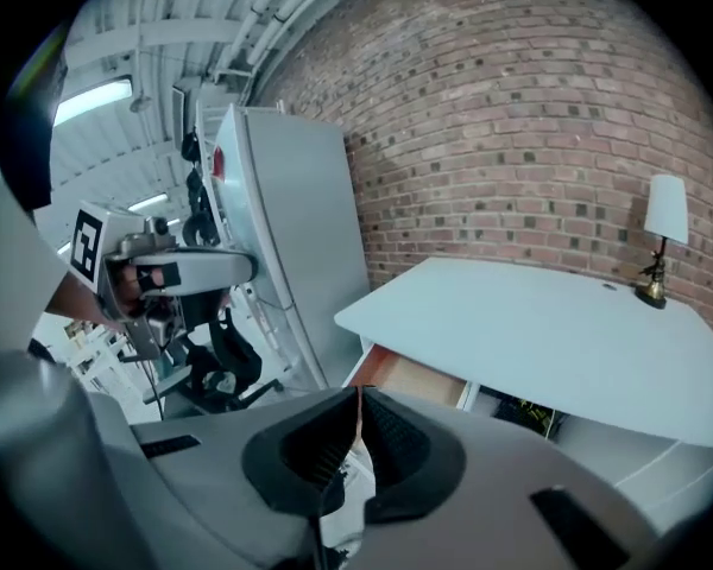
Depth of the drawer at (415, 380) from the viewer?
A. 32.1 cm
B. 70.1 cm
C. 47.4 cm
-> C
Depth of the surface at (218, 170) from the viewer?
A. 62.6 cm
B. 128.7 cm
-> A
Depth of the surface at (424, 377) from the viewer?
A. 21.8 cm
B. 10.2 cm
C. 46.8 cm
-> C
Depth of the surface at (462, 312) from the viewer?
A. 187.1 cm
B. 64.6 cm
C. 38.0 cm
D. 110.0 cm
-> C
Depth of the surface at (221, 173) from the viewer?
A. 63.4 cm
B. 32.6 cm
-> A
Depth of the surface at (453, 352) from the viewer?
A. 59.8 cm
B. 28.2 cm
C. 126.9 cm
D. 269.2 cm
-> B
